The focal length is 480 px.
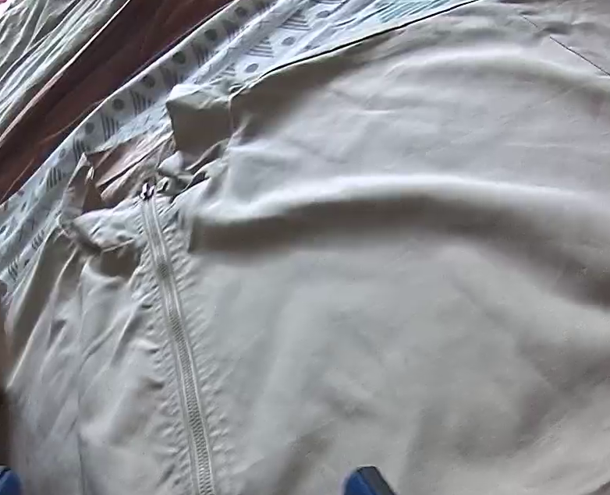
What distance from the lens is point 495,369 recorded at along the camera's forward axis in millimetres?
178

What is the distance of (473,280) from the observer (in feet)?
0.68

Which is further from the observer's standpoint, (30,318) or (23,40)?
(23,40)

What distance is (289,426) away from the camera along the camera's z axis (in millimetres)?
205

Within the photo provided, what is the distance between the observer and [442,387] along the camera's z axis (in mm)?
185

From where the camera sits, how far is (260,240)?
0.952 ft

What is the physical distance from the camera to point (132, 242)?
0.34m

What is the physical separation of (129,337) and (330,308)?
5.34 inches

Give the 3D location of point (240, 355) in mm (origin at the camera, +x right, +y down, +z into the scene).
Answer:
(-33, 55, 245)

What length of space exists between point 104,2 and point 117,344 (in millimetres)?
630

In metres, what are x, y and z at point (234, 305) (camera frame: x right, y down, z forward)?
(-0.040, 0.032, 0.269)

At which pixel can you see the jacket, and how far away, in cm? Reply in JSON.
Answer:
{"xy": [423, 287], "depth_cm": 21.8}

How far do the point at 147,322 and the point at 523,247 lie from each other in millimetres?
221

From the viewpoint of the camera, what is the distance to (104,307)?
31.4cm

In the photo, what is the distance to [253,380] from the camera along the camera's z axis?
23.2 cm

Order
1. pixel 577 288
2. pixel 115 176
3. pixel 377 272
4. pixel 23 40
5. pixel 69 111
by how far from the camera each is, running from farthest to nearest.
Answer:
pixel 23 40 > pixel 69 111 > pixel 115 176 > pixel 377 272 > pixel 577 288

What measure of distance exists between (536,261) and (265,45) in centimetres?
34.5

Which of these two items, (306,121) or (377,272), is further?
(306,121)
